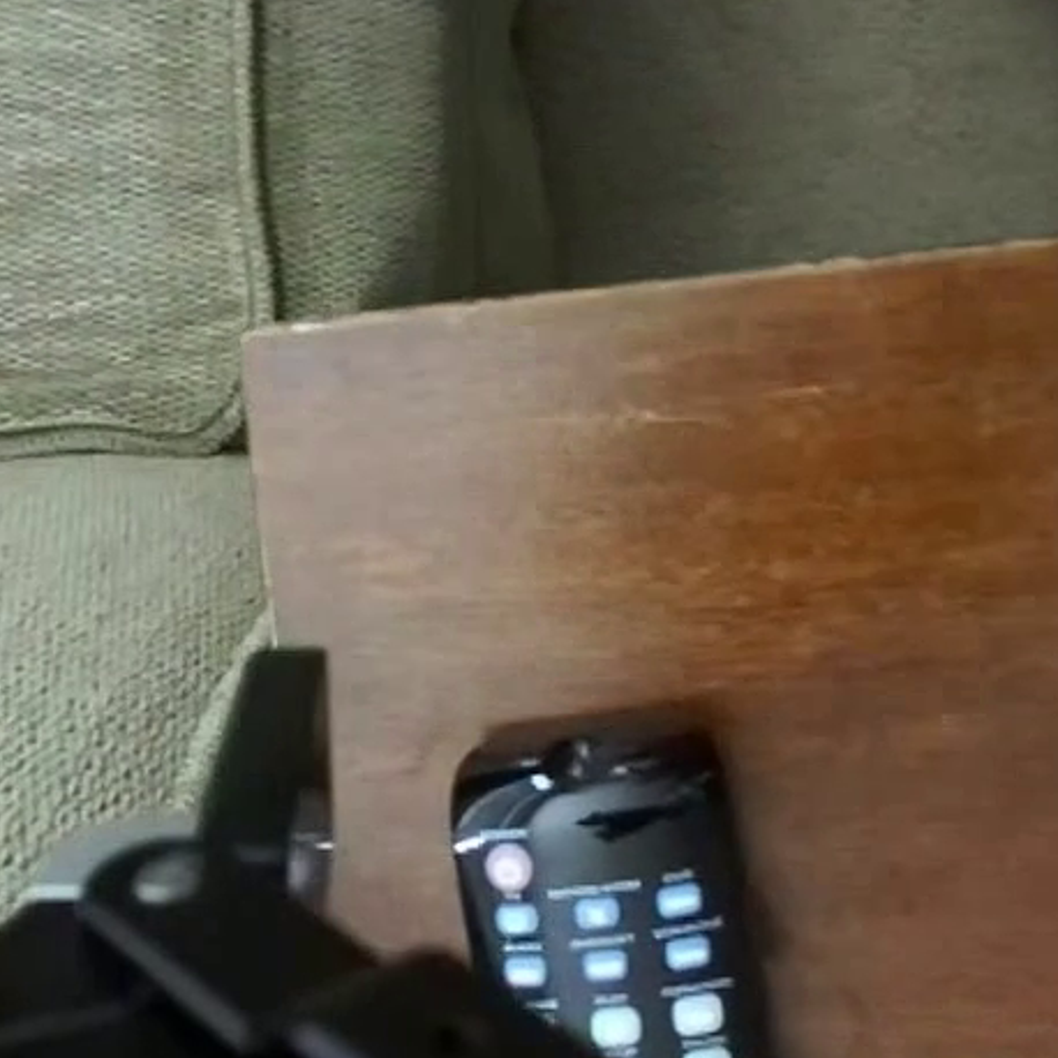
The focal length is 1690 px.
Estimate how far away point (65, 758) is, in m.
0.321
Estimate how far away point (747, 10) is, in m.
0.859
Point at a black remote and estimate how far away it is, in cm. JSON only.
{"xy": [590, 805], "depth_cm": 29.8}
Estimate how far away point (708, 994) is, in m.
0.298
